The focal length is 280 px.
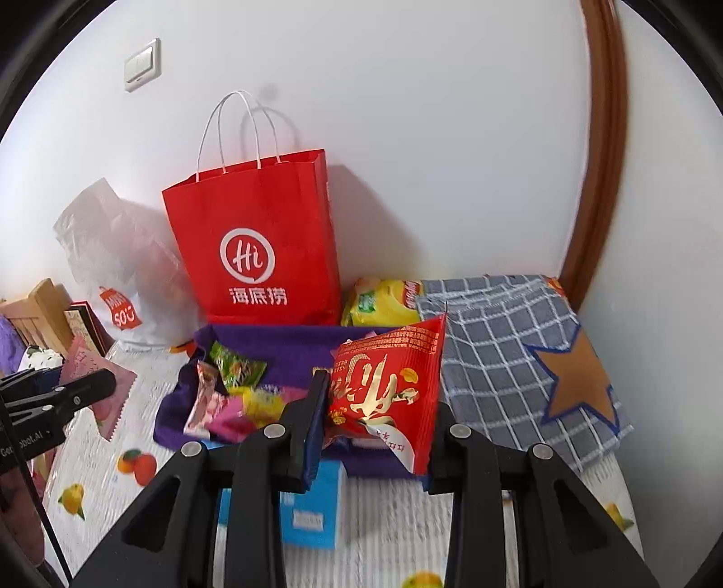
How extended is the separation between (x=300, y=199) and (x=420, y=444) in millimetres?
291

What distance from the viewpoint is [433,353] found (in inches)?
3.40

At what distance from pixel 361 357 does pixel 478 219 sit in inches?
16.78

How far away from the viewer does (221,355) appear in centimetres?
33.2

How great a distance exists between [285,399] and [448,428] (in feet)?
0.81

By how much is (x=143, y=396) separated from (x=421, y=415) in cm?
47.3

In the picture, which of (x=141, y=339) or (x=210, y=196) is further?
(x=141, y=339)

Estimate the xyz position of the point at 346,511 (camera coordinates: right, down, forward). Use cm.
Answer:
(-2.1, 21.3, 23.3)

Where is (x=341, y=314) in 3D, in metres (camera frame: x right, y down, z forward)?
(-0.040, 0.011, 0.443)

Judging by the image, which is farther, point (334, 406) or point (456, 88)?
point (456, 88)

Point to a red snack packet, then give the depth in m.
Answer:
(388, 388), 0.085 m

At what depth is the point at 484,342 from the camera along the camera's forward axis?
1.238ft

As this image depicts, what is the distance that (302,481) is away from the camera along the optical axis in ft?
0.21

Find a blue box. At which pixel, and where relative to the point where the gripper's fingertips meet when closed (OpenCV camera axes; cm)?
[312, 511], offset (-4.8, 13.7, 5.9)

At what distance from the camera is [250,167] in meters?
0.36

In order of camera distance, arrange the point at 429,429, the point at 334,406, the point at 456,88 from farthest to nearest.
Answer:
the point at 456,88 → the point at 334,406 → the point at 429,429

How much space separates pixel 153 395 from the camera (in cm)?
33.7

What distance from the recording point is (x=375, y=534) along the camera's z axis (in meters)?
0.21

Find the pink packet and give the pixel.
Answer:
(113, 408)

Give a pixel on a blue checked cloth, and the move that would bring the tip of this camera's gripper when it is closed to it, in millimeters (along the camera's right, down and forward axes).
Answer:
[510,362], offset (200, 40, 220)

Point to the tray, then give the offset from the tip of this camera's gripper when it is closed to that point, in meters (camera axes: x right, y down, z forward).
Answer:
[280, 343], offset (-0.135, 0.020, 0.287)

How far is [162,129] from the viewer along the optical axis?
31.4cm
